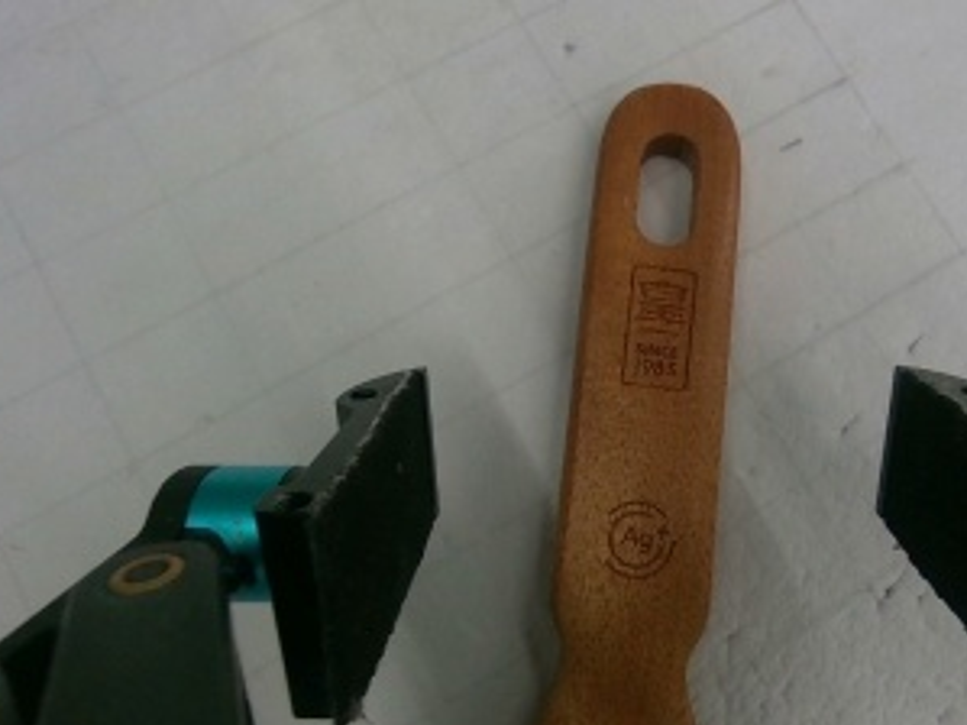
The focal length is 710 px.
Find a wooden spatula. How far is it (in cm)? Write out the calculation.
Pixel: (638, 477)
Opposite edges: (571, 426), (719, 437)
Size in pixels = √((719 − 571)² + (437 − 426)²) = 148 px
True size ≈ 2.3 cm
Distance = focal length × true size ÷ size in pixels = 710 × 2.3 ÷ 148 = 11.0 cm
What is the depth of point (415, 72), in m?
0.127
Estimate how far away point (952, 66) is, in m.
0.132
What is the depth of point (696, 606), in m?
0.107
